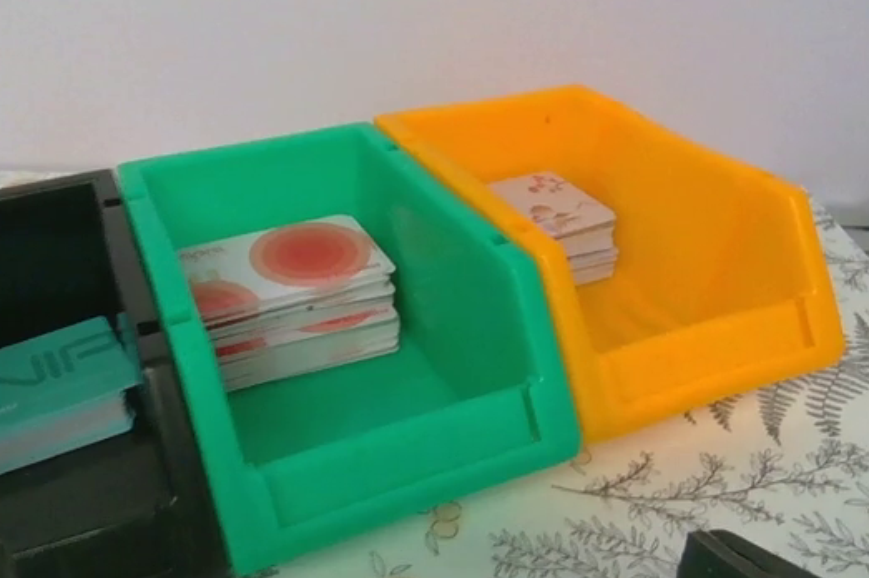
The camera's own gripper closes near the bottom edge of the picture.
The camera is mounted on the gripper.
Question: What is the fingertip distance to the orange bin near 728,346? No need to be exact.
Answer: 22 cm.

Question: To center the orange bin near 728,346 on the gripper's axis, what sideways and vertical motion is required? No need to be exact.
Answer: Right: 14 cm, down: 5 cm.

